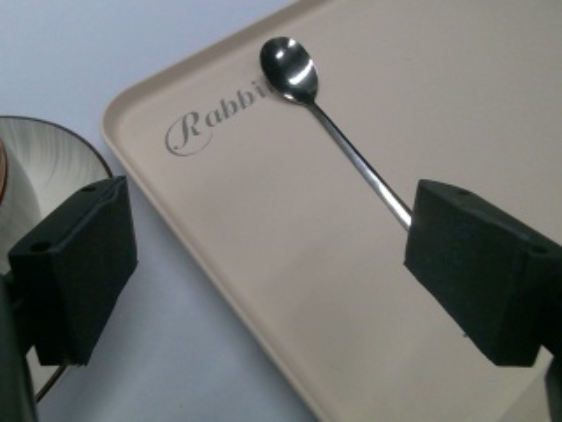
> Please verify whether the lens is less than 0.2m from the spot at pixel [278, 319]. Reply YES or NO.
YES
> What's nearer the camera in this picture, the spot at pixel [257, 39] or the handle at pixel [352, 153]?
Should be the handle at pixel [352, 153].
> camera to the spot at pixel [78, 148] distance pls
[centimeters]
19.3cm from the camera.
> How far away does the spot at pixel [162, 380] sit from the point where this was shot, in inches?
Roughly 6.2in from the viewpoint.
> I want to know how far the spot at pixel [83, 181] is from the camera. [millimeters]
192mm from the camera.
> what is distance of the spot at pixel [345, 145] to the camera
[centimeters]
Approximately 22.8cm.
